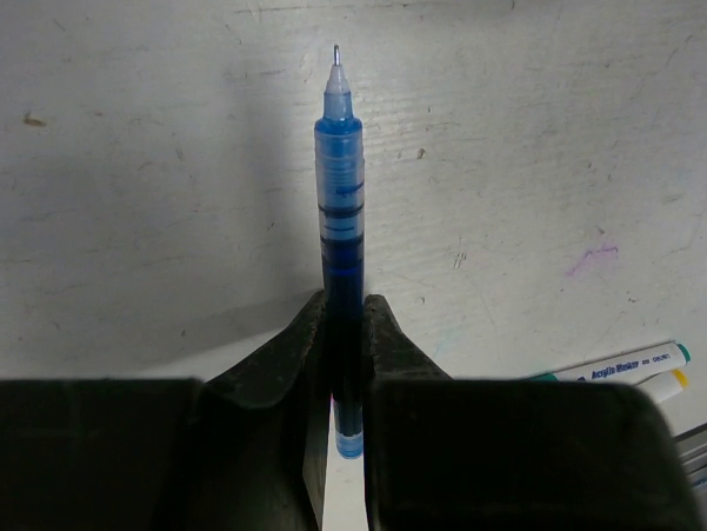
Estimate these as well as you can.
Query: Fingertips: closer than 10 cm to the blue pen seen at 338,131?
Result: Yes.
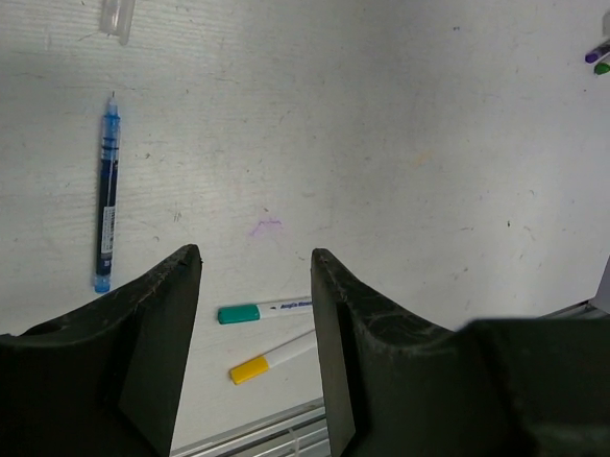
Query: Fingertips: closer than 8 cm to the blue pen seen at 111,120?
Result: No.
